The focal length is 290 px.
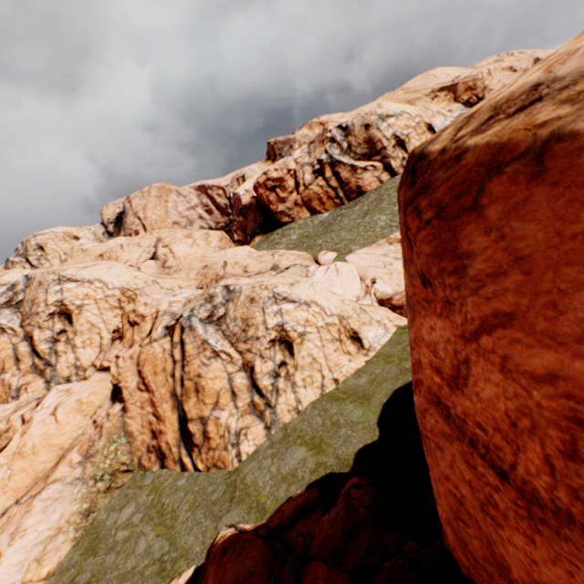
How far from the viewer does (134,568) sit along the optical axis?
10891 mm

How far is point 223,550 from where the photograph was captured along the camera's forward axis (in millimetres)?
8539

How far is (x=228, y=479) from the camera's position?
12.9 metres

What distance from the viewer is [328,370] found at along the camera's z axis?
15.9 m

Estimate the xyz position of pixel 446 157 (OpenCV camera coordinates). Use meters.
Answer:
(1.03, -0.89, 1.94)

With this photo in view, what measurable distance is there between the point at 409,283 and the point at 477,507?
1.87 m

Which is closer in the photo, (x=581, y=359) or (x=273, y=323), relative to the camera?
(x=581, y=359)

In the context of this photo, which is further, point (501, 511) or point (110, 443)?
point (110, 443)

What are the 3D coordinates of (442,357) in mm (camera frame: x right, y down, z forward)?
(1176, 511, 2287)

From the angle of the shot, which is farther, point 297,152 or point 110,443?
point 297,152

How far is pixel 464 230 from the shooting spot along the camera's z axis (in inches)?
69.7

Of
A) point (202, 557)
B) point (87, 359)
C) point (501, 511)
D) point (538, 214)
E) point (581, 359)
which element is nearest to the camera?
point (581, 359)

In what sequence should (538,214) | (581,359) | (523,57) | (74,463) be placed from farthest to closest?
(523,57)
(74,463)
(538,214)
(581,359)

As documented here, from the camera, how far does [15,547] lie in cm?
1285

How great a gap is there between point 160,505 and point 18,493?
905 centimetres

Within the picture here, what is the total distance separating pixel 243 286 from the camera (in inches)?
679

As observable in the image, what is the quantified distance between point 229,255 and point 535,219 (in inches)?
1615

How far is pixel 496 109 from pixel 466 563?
424cm

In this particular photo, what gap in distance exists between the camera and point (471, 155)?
5.77 feet

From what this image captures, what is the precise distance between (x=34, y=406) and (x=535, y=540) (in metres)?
26.4

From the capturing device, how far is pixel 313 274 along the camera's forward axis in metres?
22.9

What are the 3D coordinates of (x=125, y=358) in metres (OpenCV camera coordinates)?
(-10.21, 4.06, 17.91)

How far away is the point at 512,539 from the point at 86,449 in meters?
19.8
